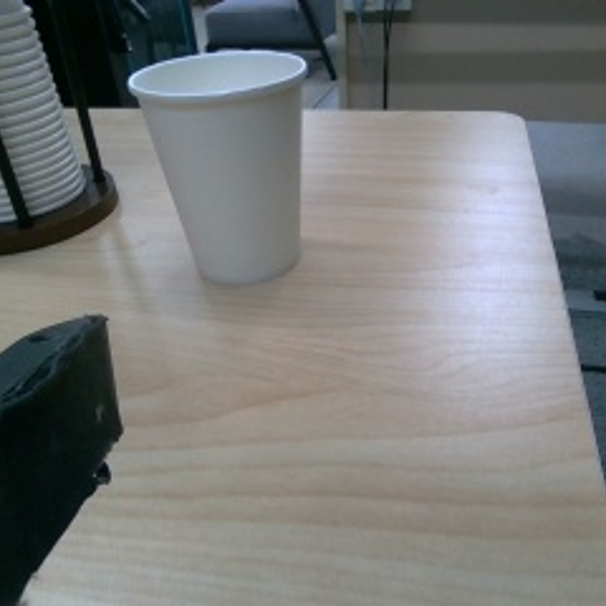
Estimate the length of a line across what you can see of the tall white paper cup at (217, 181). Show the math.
Actual span ≈ 10.6 cm
Edges: (217, 54), (217, 279)
Apparent span = 279 - 54 = 225 px
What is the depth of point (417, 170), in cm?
36.1
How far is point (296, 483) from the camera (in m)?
0.166
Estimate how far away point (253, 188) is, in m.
0.230
